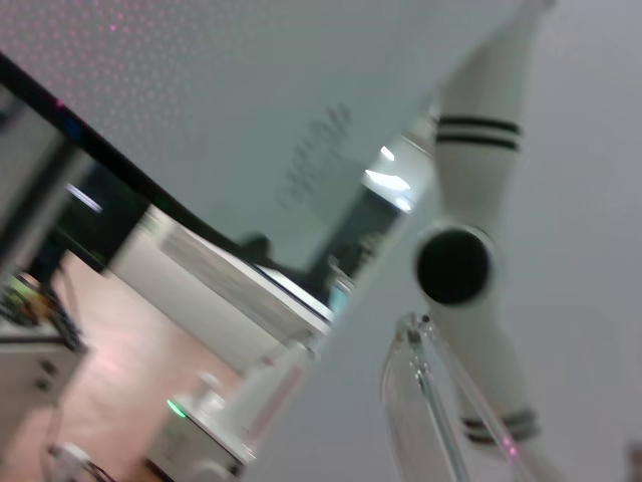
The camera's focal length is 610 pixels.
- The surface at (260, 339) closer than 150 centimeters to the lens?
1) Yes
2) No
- 2
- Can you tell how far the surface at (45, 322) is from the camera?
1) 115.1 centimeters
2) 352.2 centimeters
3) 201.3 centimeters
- 1
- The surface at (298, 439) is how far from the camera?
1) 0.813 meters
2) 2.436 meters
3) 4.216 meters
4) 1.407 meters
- 1
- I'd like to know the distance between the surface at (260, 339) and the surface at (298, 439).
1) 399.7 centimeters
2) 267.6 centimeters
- 2
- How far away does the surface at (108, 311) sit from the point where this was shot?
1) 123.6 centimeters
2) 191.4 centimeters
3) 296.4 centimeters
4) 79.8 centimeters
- 3
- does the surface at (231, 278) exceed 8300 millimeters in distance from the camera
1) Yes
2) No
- 2
